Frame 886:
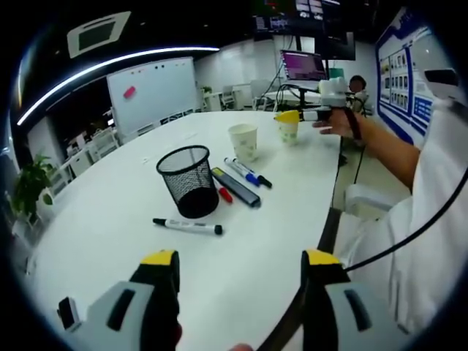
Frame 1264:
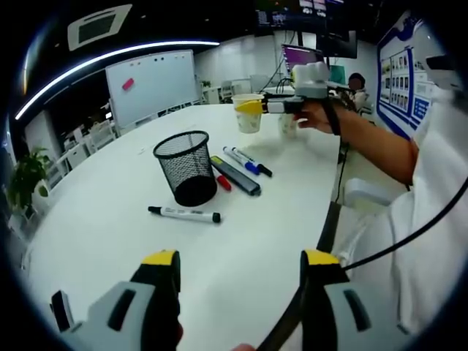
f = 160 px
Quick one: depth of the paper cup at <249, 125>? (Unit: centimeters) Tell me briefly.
The range from the camera to the paper cup at <249, 125> is 33.1 cm.
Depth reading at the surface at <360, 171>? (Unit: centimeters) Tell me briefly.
Measured from the camera, the surface at <360, 171> is 140.5 cm away.
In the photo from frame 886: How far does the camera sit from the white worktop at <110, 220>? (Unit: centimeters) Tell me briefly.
Seen from the camera, the white worktop at <110, 220> lies at a depth of 26.3 cm.
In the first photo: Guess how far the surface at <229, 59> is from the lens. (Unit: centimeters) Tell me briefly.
The surface at <229, 59> has a depth from the camera of 398.9 cm.
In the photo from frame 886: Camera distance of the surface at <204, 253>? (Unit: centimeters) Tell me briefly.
Relative to the camera, the surface at <204, 253> sits at a depth of 19.5 cm.
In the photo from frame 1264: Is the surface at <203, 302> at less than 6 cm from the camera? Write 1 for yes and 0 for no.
0
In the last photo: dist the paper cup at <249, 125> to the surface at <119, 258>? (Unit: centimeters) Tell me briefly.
distance from the paper cup at <249, 125> to the surface at <119, 258> is roughly 36.3 cm
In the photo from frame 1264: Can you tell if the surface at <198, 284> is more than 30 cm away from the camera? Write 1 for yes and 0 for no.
0
